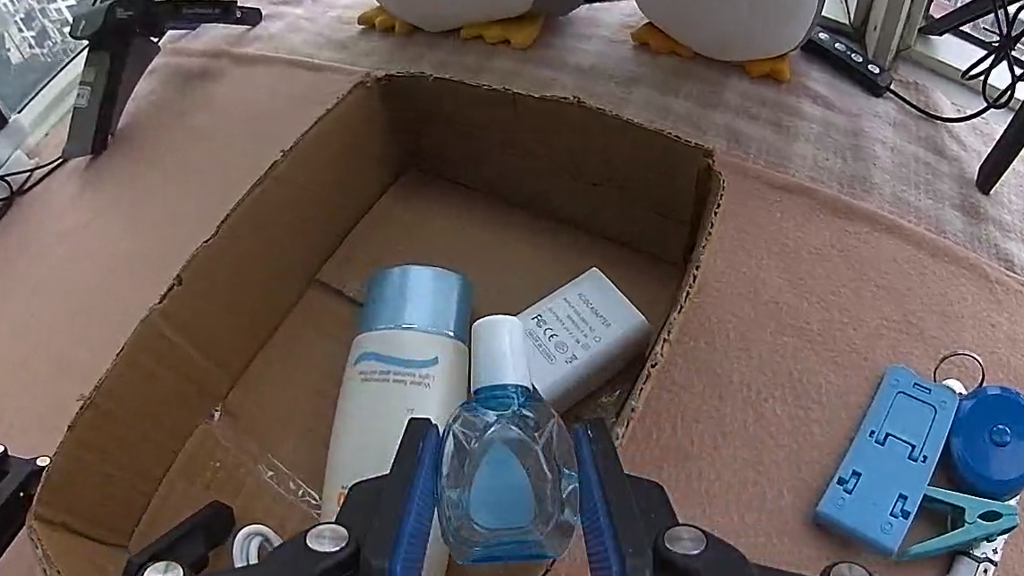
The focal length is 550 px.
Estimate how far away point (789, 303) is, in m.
0.215
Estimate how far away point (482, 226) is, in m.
0.254
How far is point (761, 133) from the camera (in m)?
0.273
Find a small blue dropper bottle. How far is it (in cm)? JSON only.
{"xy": [509, 463], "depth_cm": 11.1}
